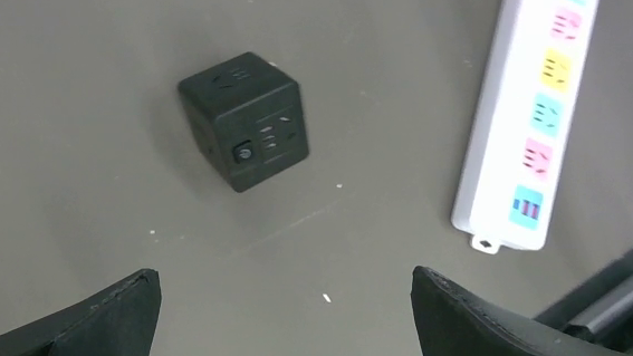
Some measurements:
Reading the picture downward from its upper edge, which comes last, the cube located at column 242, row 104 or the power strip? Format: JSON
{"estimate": "the cube"}
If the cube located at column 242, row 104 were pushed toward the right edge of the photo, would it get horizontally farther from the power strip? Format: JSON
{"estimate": "no"}
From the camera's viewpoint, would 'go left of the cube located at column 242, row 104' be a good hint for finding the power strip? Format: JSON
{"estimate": "no"}
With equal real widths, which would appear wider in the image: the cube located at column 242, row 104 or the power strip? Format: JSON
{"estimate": "the cube"}
